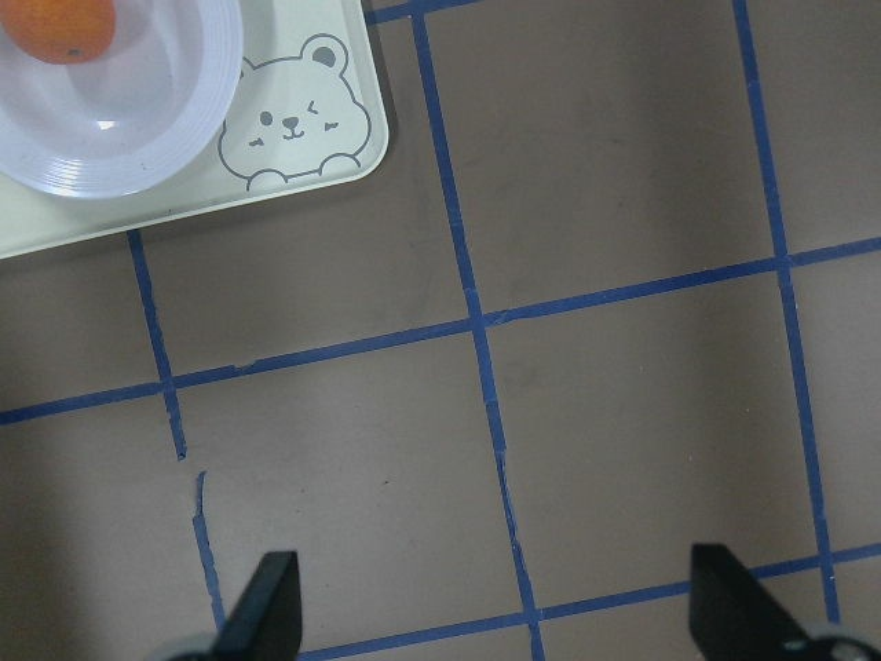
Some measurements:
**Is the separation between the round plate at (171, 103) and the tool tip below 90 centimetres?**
Yep.

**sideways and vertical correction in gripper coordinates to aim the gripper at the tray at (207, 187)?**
Left: 19.0 centimetres; up: 12.8 centimetres.

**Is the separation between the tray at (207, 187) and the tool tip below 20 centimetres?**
Nope.

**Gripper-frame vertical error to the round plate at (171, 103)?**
Up: 19.0 centimetres.

